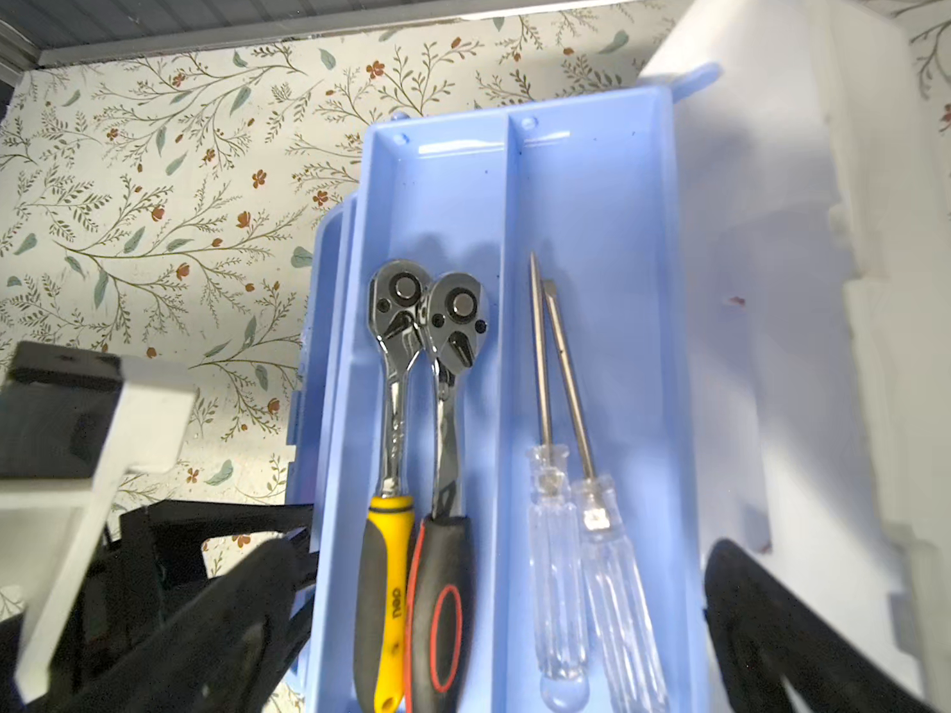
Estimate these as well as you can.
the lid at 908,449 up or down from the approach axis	up
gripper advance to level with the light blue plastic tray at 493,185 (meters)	0.122
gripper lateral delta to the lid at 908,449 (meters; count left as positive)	-0.086
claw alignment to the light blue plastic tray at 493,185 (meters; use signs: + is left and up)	+0.000, +0.053
